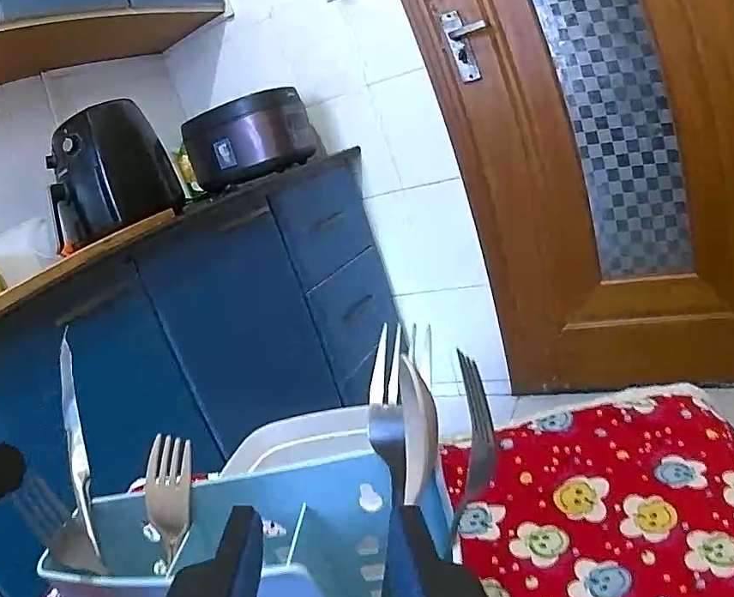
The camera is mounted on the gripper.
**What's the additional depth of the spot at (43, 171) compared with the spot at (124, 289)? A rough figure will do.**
37 centimetres

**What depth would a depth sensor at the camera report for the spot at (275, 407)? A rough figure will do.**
103 centimetres

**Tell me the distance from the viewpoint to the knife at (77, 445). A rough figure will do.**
25 centimetres

